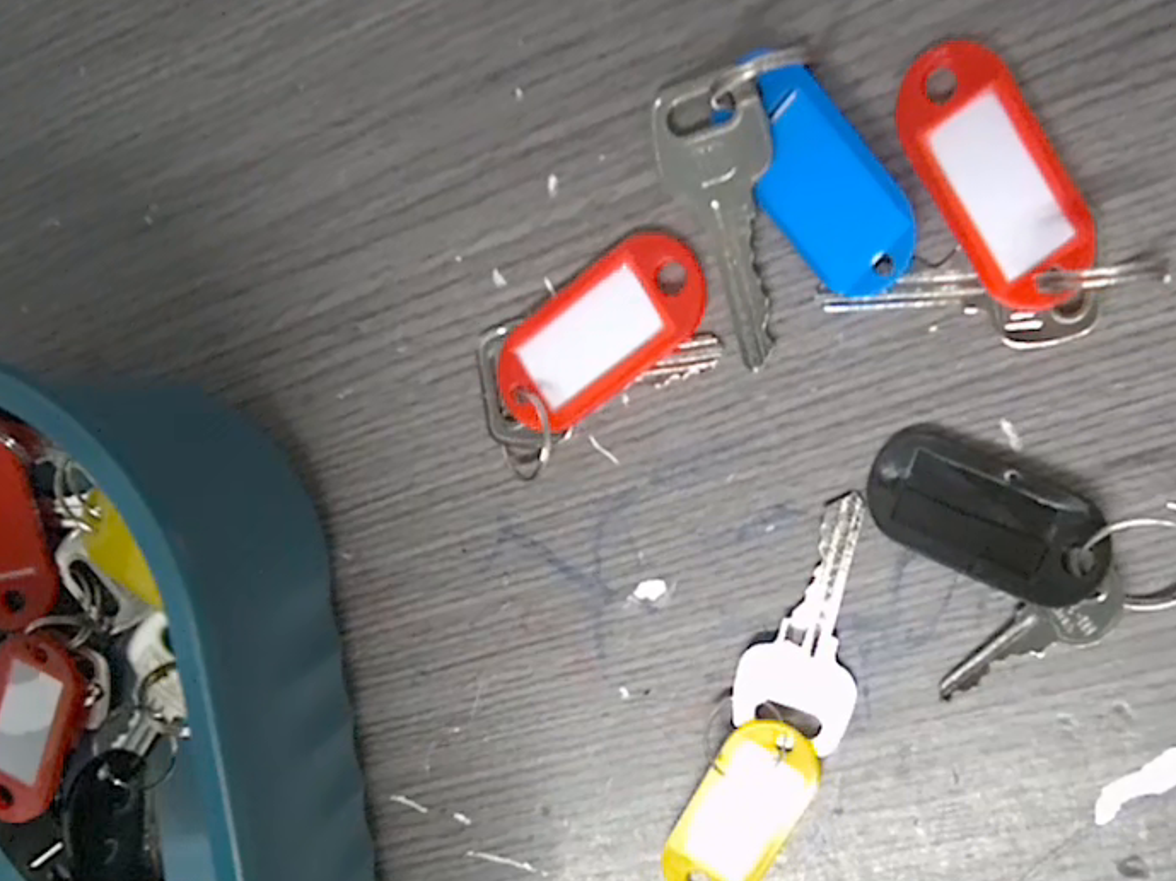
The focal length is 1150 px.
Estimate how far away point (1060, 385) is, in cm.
22.0
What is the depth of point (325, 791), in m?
0.244
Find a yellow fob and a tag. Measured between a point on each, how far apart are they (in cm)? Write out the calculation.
Yellow fob: at (741, 816), depth ≈ 25.1 cm
Tag: at (992, 169), depth ≈ 21.1 cm
Gap in the image plane ≈ 12.9 cm
Depth gap = 25.1 − 21.1 = 4.0 cm
Distance = √(gap in the image plane² + depth gap²) = √(12.9² + 4.0²) = 13.5 cm
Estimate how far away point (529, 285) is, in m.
0.241
